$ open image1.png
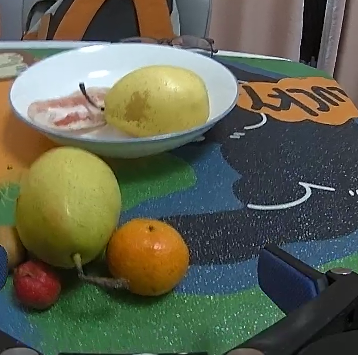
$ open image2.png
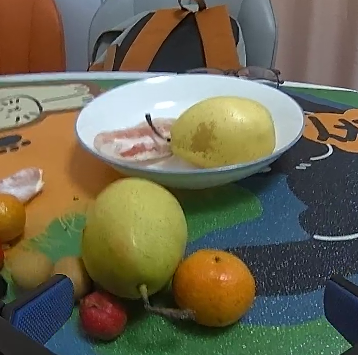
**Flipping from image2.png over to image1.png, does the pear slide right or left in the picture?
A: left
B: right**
A: left

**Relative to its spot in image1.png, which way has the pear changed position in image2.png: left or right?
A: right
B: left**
A: right

